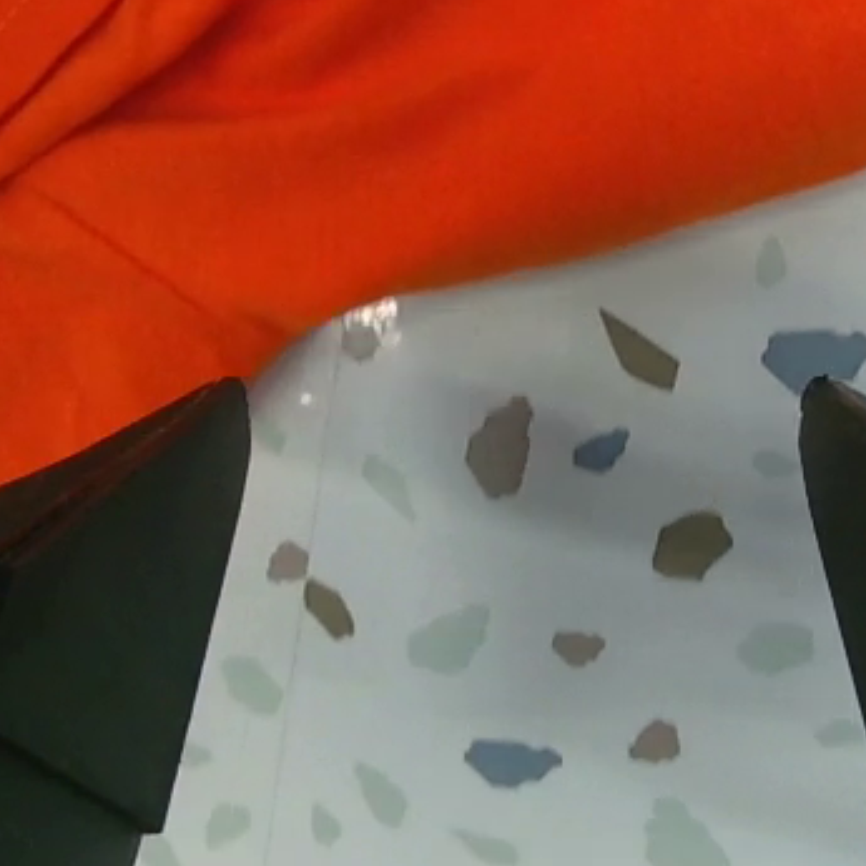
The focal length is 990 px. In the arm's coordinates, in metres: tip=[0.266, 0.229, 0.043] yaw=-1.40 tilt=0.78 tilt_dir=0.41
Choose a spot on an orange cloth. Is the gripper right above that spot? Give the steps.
Orange cloth: pixel (169, 18)
Going straight down, the gripper lands at: (564, 368)
Gap right in the picture ~ -0.065 m
Gap up in the picture ~ 0.062 m
Picture right, in the arm's axes = (cos(yaw), sin(yaw)) = (cos(-1.40), sin(-1.40)) = (0.170, -0.985)
Picture up, in the arm's axes = (-sin(yaw), cos(yaw)) = (0.985, 0.170)
Move = gap right * picture right + gap up * picture up = -0.065 * (0.170, -0.985) + 0.062 * (0.985, 0.170) = (0.050, 0.075) m
Goal = tip + move = (0.266, 0.229) + (0.050, 0.075) = (0.316, 0.304) m
Length of the move = sqrt(0.050**2 + 0.075**2) = 0.090 m
Lined up (within 0.02 m)? 0.090 >= 0.02, so no
